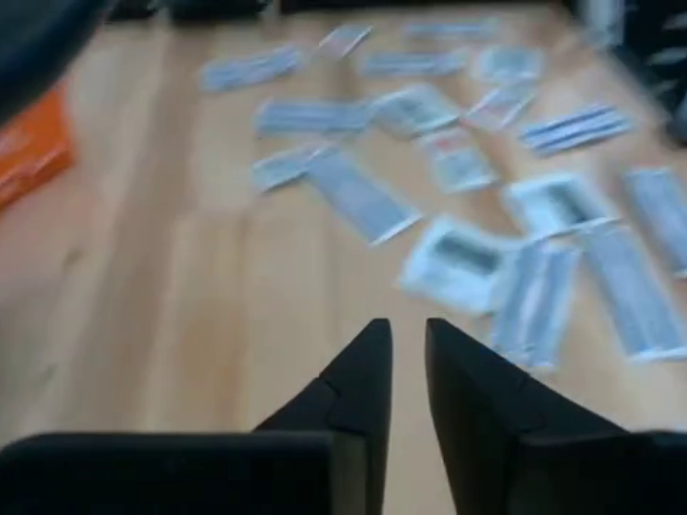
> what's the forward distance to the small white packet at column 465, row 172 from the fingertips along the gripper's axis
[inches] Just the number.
8.9
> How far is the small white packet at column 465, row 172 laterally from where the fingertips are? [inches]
right: 2.2
